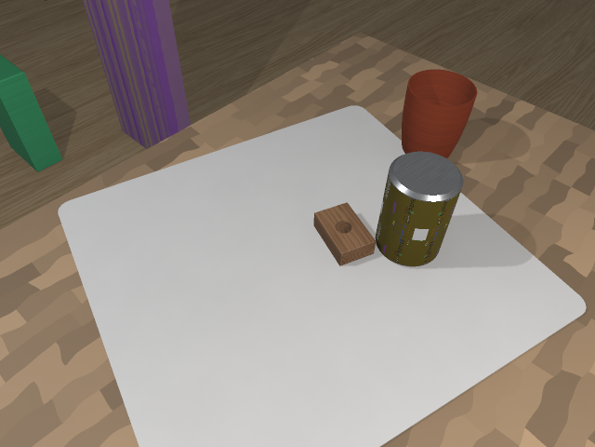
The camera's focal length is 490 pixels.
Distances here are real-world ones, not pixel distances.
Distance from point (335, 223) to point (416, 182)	0.116 m
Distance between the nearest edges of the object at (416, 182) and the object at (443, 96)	0.106 m
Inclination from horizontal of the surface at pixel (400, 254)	90 degrees
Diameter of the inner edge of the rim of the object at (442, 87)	0.083 m
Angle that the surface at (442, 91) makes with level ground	88 degrees
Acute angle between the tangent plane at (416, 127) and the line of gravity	3 degrees
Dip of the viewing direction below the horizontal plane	47 degrees
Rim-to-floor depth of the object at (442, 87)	0.092 m
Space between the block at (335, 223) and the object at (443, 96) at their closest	0.141 m
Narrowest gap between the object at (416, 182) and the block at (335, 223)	0.006 m
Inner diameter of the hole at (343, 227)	0.019 m
